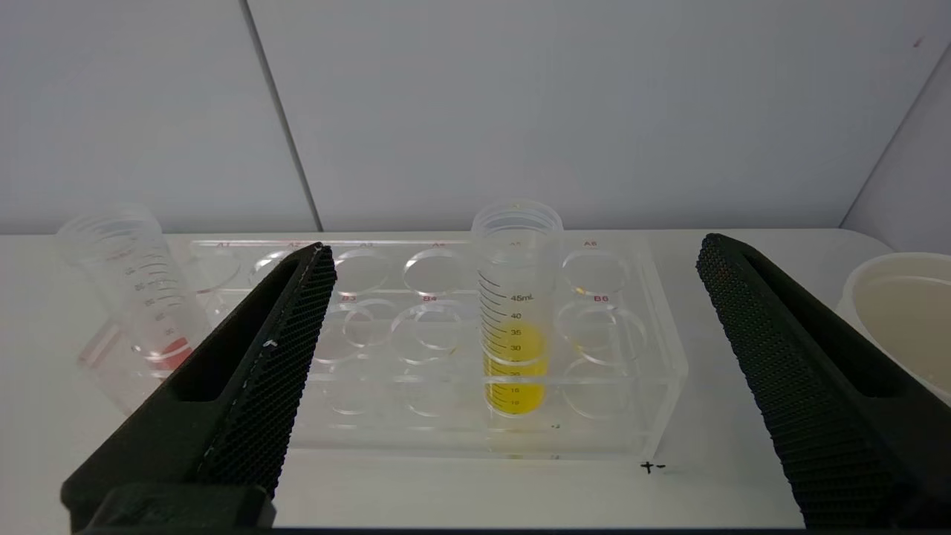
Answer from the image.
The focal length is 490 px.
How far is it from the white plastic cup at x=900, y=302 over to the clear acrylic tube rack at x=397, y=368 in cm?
about 21.9 cm
